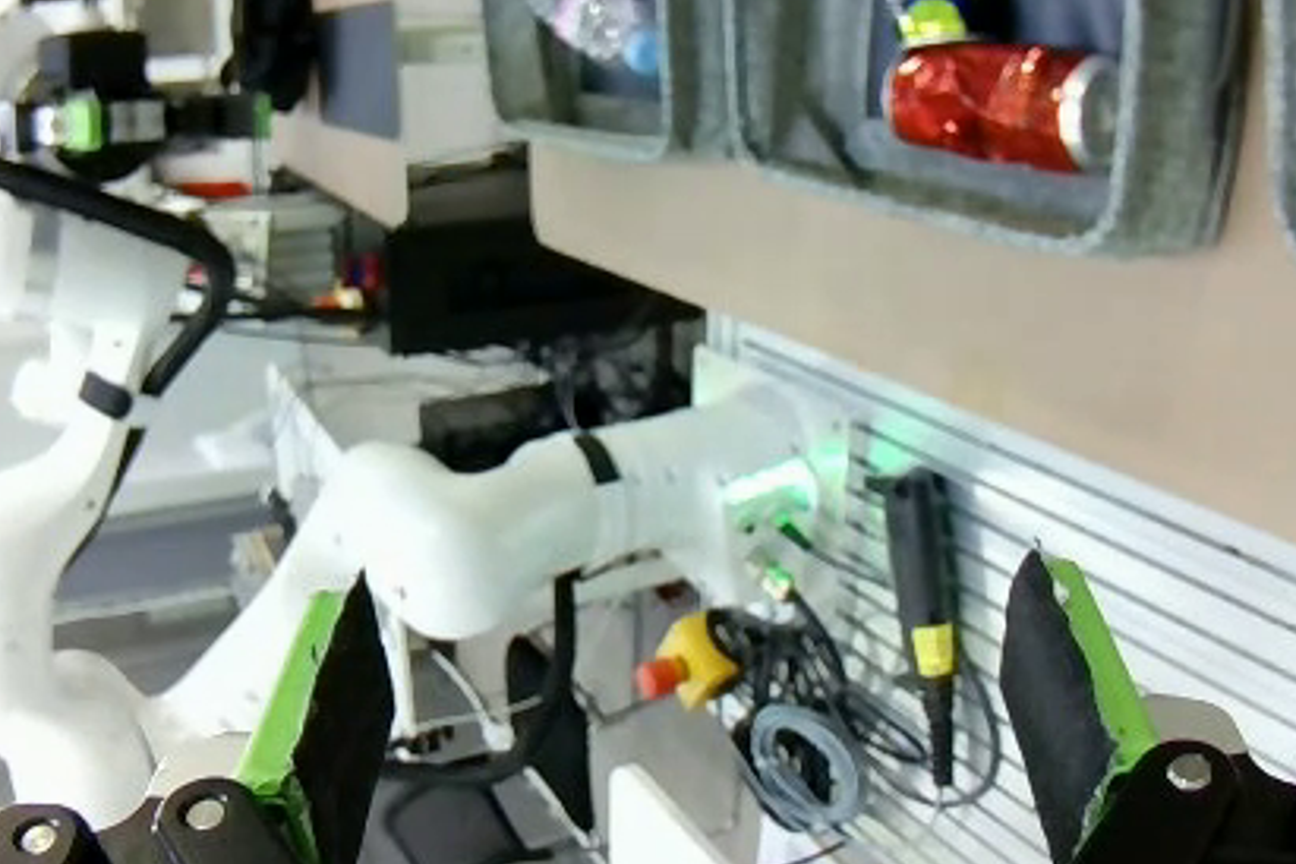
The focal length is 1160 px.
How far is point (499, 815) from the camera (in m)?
2.649
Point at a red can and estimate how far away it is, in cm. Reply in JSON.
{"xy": [1029, 105], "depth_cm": 48.0}
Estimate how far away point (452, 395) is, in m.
2.988
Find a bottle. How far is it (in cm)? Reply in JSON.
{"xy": [588, 11], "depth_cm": 84.9}
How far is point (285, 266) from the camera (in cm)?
224.8
